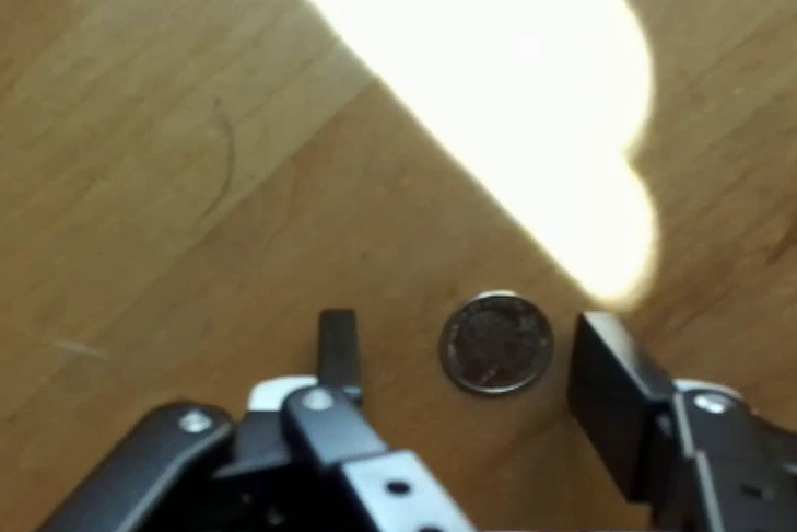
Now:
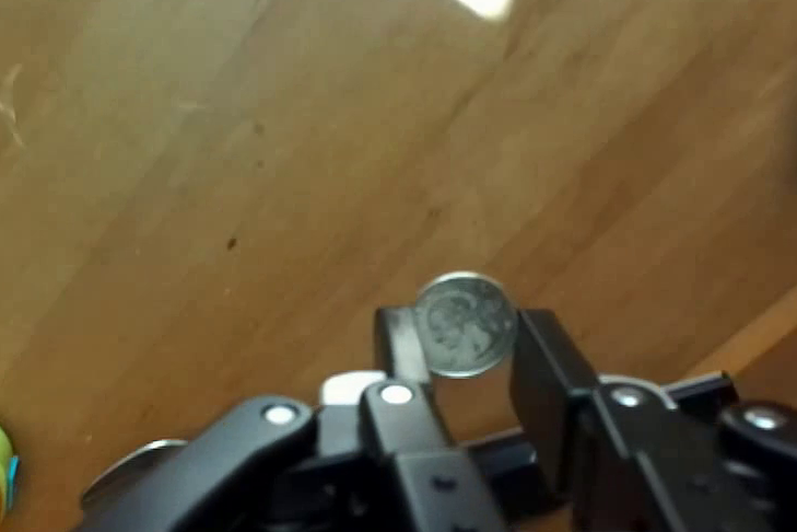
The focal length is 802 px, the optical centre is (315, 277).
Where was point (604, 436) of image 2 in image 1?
on the gripper
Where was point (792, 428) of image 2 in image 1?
on the gripper
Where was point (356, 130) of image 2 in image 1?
hidden
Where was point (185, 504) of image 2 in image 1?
on the gripper
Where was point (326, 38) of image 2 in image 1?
[322, 282]
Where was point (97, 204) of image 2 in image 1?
out of view
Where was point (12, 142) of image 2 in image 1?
out of view
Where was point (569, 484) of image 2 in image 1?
on the gripper
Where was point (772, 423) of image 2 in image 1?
on the gripper
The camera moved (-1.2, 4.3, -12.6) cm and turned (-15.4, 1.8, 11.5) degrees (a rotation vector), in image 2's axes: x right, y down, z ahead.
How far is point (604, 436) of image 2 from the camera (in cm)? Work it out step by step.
Match in image 1: it moves with the camera, so can't triangulate
Depth ≈ 11.4 cm
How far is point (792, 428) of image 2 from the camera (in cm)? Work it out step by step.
Match in image 1: it moves with the camera, so can't triangulate
Depth ≈ 11.6 cm
